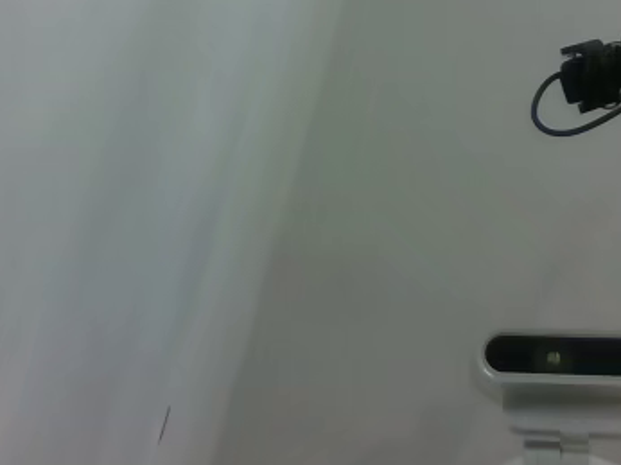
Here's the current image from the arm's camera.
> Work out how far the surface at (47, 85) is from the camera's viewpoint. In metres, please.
0.79 m
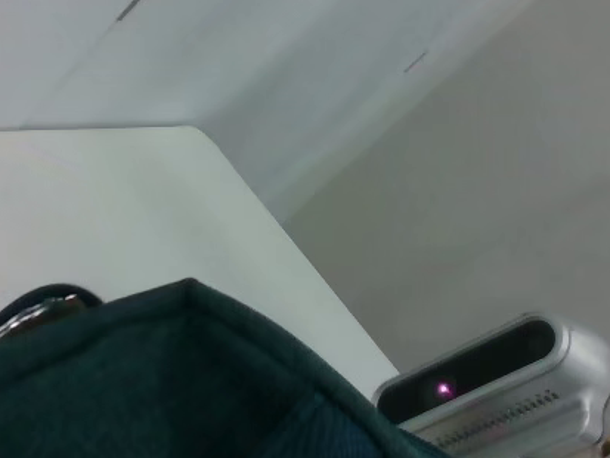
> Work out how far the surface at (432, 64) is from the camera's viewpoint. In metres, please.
1.37 m
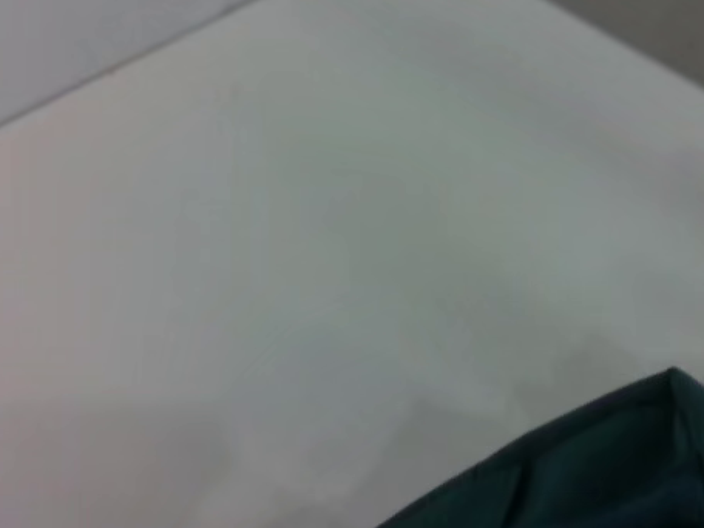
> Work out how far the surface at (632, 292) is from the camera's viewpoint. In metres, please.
0.52 m
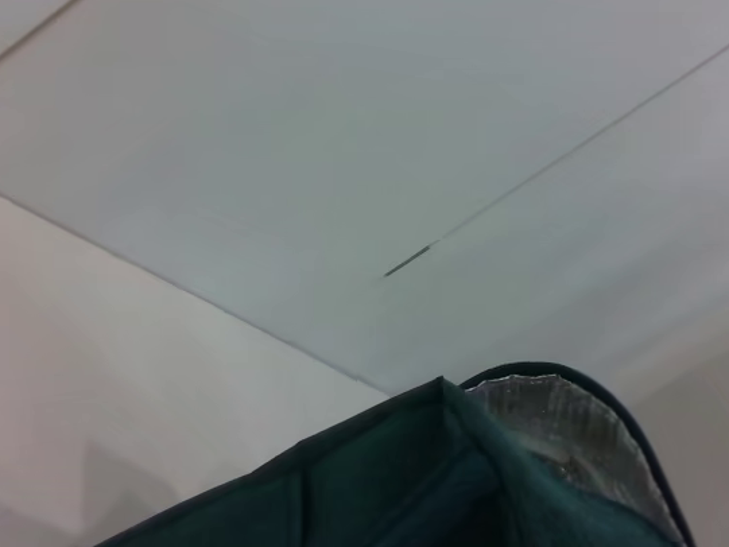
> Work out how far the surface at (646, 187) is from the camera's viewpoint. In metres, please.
0.77 m
